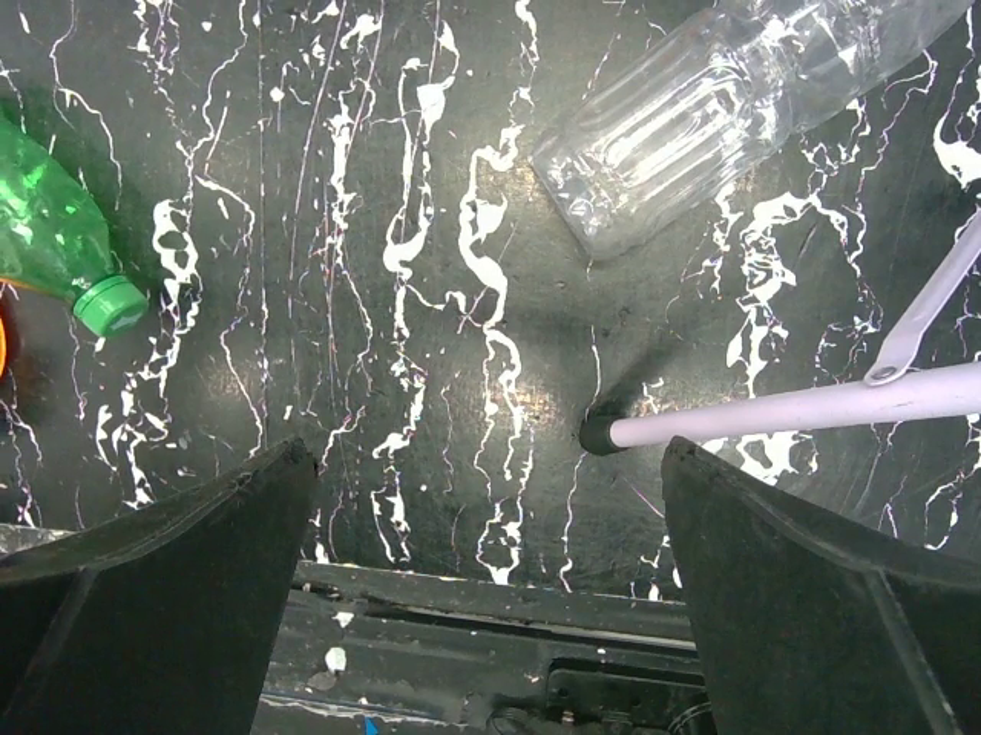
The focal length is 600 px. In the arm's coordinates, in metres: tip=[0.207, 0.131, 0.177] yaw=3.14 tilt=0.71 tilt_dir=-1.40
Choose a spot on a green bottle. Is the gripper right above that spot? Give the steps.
Green bottle: pixel (55, 253)
Where the gripper would land: (536, 359)
Gap right in the image: about -0.228 m
Gap up in the image: about 0.053 m
Image right, in the arm's axes = (cos(yaw), sin(yaw)) = (cos(3.14), sin(3.14)) = (-1.000, 0.002)
Image up, in the arm's axes = (-sin(yaw), cos(yaw)) = (-0.002, -1.000)
Move = gap right * image right + gap up * image up = -0.228 * (-1.000, 0.002) + 0.053 * (-0.002, -1.000) = (0.228, -0.053) m
Target = tip + move = (0.207, 0.131) + (0.228, -0.053) = (0.435, 0.078) m
Length of the move = sqrt(0.228^2 + (-0.053)^2) = 0.234 m
Lined up (within 0.02 m)? 0.234 >= 0.02, so no
